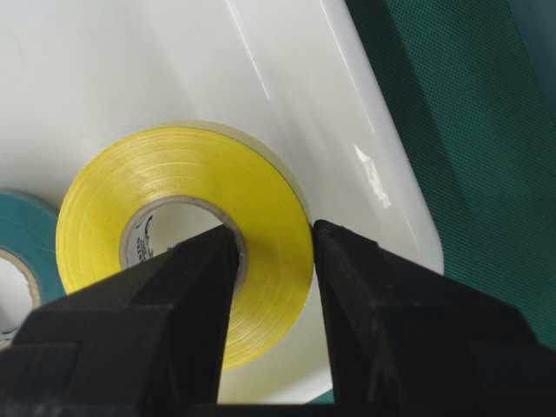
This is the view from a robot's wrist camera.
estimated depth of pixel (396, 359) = 3.2 in
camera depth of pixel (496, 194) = 9.8 in
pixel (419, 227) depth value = 7.6 in
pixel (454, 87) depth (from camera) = 9.4 in
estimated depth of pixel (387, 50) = 9.1 in
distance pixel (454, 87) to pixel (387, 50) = 1.3 in
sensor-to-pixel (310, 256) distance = 5.6 in
